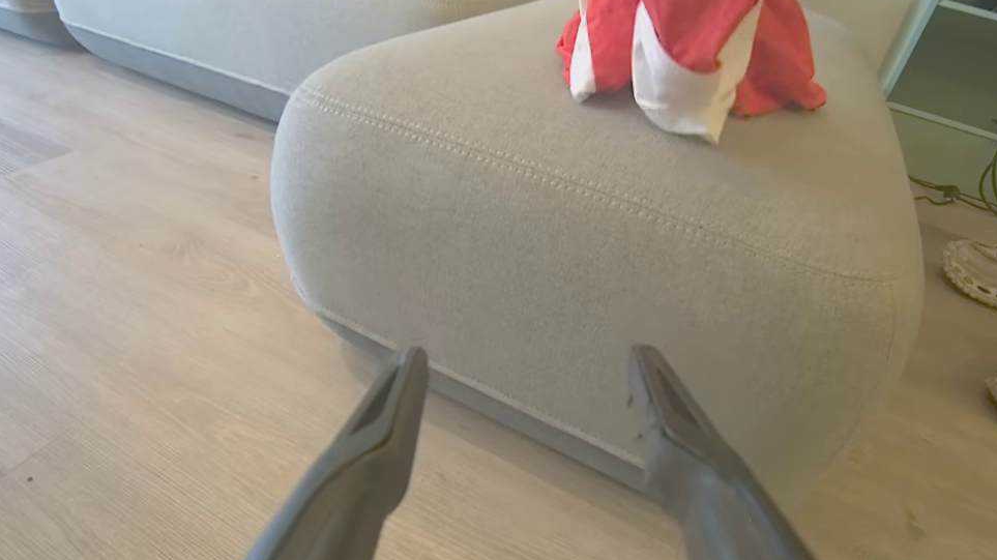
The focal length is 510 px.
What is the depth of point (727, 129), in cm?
39.5
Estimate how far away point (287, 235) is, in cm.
51.2
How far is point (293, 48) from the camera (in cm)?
92.5
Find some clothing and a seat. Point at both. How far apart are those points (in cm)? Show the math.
Clothing: pixel (701, 36), depth ≈ 31.4 cm
Seat: pixel (556, 222), depth ≈ 37.5 cm
Gap in the image plane ≈ 13.9 cm
Depth gap = 37.5 - 31.4 = 6.1 cm
Straight-line distance = sqrt(gap in the image plane^2 + depth gap^2) = sqrt(13.9^2 + 6.1^2) = 15.2 cm
